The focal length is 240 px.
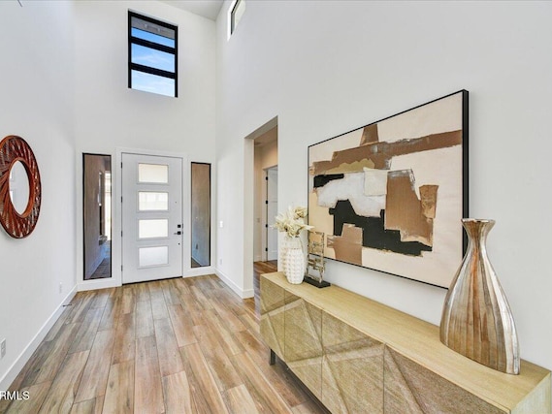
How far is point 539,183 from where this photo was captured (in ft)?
3.13

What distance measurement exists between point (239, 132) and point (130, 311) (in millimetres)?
2950

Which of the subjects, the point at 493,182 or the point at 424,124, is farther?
the point at 424,124

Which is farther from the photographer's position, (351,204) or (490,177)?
(351,204)

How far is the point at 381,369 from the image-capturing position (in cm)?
112

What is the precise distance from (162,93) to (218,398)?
4.90 metres

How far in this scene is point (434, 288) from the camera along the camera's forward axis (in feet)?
4.19

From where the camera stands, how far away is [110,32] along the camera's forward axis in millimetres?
4134

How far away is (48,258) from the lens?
270cm

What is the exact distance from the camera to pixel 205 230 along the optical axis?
494cm

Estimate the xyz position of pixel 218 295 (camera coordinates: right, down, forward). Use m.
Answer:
(-0.90, 1.38, 3.75)

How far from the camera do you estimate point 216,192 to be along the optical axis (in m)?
4.84

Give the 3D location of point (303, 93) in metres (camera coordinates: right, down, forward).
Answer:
(0.25, -1.06, 2.28)

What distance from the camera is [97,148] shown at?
402cm

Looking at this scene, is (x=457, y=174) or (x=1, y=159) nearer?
(x=457, y=174)

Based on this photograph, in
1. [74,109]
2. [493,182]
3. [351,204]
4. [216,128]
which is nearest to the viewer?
[493,182]

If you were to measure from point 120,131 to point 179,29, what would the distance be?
7.65 ft

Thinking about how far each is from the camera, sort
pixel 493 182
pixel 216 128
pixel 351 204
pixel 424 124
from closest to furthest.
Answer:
1. pixel 493 182
2. pixel 424 124
3. pixel 351 204
4. pixel 216 128

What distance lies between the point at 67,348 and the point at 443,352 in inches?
124

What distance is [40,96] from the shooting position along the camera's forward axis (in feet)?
8.26

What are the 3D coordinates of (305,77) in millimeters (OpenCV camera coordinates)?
(263, -1204, 2253)

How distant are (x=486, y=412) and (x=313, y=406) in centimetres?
125

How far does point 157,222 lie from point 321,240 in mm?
3570
